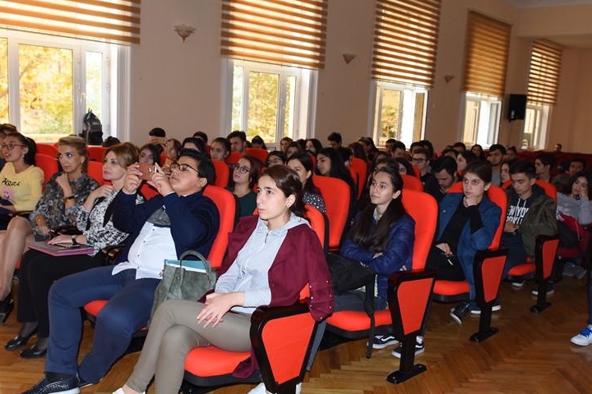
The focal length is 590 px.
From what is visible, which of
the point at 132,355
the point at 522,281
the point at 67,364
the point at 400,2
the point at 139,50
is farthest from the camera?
the point at 400,2

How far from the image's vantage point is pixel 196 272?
249cm

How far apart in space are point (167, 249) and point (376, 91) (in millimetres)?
8091

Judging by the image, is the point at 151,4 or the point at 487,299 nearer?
the point at 487,299

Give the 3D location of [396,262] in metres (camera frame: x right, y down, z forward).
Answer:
(0.51, 0.33, 2.99)

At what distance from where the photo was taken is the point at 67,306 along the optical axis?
277 cm

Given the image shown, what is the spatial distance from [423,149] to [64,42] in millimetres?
4124

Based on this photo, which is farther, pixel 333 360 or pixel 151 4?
pixel 151 4

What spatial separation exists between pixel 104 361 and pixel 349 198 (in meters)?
1.82

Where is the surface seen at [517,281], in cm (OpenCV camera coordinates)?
(173, 67, 460)

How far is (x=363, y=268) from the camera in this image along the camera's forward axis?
2.93 m

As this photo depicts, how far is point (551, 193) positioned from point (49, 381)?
3.73 m

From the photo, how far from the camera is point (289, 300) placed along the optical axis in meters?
2.35

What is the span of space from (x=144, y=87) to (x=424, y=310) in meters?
5.18

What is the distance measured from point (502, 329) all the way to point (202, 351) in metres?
2.50

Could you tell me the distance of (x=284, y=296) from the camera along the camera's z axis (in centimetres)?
235

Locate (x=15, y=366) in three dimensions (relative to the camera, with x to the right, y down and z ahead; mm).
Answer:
(-1461, 884, 3065)

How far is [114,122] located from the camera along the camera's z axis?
717cm

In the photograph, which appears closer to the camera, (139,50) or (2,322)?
(2,322)

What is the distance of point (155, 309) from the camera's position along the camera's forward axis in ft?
8.11

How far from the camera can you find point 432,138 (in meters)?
11.7

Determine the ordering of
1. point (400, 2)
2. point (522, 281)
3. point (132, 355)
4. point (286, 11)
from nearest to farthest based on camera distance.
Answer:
point (132, 355), point (522, 281), point (286, 11), point (400, 2)

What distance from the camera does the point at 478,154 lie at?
929 cm
